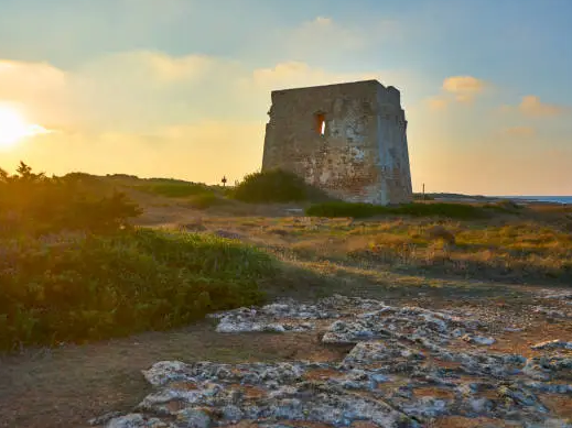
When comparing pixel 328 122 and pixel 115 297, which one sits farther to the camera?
pixel 328 122

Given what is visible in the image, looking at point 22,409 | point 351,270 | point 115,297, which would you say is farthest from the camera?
point 351,270

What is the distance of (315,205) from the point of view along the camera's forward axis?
2248 cm

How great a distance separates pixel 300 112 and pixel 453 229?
12.6m

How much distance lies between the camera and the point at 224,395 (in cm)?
389

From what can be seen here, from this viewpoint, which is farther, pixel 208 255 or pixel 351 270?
pixel 351 270

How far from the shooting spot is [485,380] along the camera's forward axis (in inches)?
173

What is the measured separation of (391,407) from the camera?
3.79 metres

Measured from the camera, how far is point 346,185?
25987 mm

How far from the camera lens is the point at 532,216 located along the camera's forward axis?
950 inches

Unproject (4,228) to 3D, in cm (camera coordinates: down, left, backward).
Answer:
(19, 367, -712)

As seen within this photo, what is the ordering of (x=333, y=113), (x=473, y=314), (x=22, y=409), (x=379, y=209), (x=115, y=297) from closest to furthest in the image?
(x=22, y=409), (x=115, y=297), (x=473, y=314), (x=379, y=209), (x=333, y=113)

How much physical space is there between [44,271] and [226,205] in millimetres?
19178

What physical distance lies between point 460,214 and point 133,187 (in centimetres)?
1801

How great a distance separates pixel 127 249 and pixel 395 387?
402cm

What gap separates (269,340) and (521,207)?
84.1 ft

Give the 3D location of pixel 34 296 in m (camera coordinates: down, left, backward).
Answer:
(0.81, 2.45, -5.34)

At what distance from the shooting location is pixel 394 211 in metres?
22.2

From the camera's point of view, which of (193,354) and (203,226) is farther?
(203,226)

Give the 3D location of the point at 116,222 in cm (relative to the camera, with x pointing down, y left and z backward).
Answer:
(14, 260, -842)

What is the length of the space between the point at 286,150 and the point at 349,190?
13.5 feet

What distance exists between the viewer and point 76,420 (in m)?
3.51

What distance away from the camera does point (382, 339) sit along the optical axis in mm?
5607
